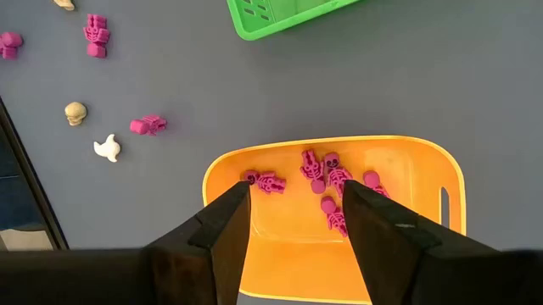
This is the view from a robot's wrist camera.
Operator: Tool tip moves 5.3 centimeters along its heading. Still short of the pink trinket at 270,183 afterwards?
A: Yes
B: No
Robot: A
Operator: What's the lateral misalignment of the pink trinket at 270,183 relative to the jaws?
Robot: Left 1.0 centimeters.
